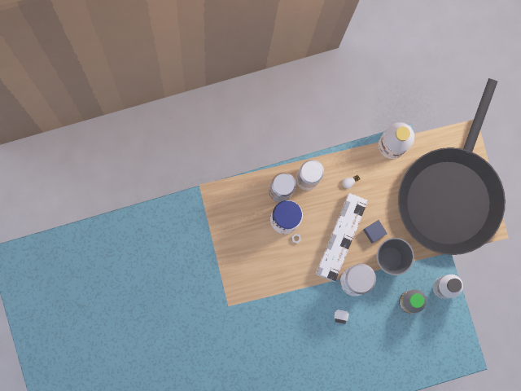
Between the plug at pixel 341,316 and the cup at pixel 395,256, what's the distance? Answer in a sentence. distance from the plug at pixel 341,316 to the cup at pixel 395,256 is roughly 0.18 m
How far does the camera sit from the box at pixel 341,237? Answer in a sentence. The picture puts the box at pixel 341,237 at a depth of 2.95 m.
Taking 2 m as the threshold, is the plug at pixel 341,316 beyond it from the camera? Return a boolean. true
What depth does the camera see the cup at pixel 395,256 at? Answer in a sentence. The camera sees the cup at pixel 395,256 at a depth of 2.98 m.
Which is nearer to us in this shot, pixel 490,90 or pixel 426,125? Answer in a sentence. Of pixel 490,90 and pixel 426,125, nearest the camera position is pixel 490,90.
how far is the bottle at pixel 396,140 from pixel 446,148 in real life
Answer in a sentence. The vector from pixel 446,148 to the bottle at pixel 396,140 has a length of 0.16 m.
